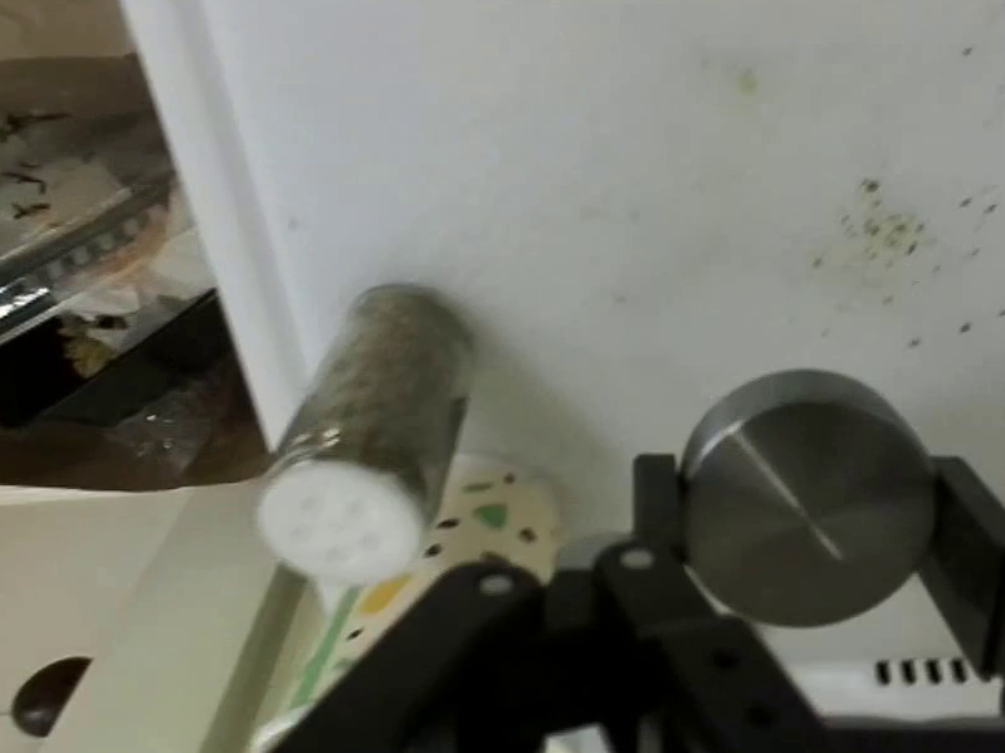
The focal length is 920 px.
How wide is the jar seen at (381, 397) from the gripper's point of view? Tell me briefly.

Maybe 4.1 centimeters.

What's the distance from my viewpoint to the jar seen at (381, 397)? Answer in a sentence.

That's 23.4 centimeters.

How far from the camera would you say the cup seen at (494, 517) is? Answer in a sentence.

The cup seen at (494, 517) sits about 29.6 centimeters away.

